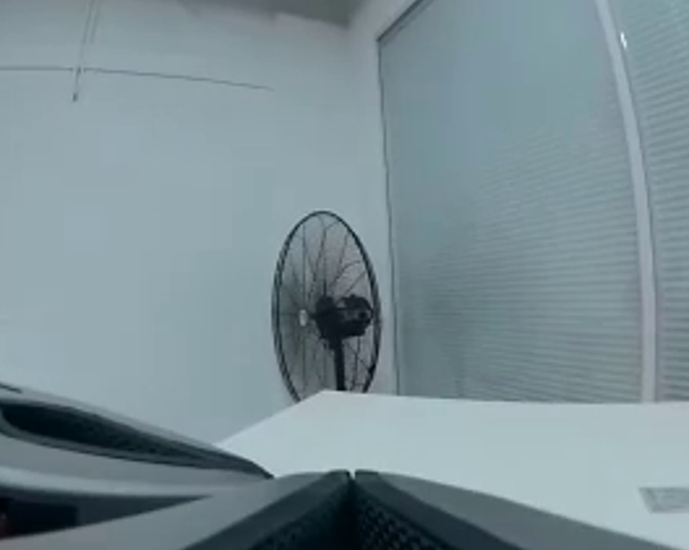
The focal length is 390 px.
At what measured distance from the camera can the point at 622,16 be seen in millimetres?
753

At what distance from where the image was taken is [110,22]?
151.3 cm

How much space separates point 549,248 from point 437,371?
2.213 feet

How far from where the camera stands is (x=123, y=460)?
0.292ft

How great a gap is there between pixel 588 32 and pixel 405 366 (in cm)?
138.1

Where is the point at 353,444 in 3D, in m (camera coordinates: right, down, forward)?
(0.007, 0.139, 0.305)

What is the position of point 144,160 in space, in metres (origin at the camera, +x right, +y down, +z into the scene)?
(-0.859, -0.494, 1.566)

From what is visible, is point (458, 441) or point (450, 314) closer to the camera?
point (458, 441)

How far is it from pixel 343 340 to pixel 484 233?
25.06 inches

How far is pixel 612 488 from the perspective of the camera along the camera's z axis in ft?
0.62

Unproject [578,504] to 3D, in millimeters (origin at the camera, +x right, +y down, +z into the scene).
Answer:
(131, 129, 181)

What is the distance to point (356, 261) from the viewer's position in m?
1.64

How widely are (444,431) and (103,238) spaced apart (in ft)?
5.26

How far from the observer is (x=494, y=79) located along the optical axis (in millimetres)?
1168

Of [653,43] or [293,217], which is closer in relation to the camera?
[653,43]

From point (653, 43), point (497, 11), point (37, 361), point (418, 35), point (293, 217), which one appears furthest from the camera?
point (293, 217)

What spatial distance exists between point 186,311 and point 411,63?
4.678ft

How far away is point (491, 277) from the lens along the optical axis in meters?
1.22

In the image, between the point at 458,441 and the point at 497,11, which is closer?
the point at 458,441

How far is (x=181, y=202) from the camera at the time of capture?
161.9 cm

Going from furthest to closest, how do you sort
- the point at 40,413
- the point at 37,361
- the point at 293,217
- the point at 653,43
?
the point at 293,217 > the point at 37,361 > the point at 653,43 > the point at 40,413

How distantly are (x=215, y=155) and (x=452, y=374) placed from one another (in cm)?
137.0

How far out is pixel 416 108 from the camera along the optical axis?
155.5 cm
